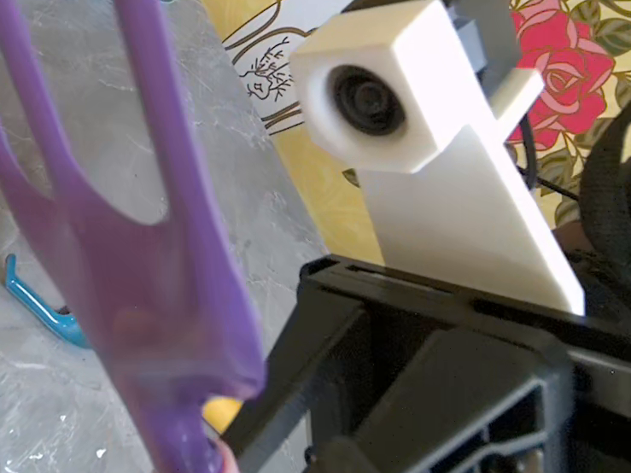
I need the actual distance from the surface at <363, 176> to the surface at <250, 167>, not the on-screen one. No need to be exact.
Approximately 387mm
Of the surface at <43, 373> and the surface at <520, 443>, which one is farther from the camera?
The surface at <43, 373>
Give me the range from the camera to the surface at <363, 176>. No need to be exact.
Approximately 175mm
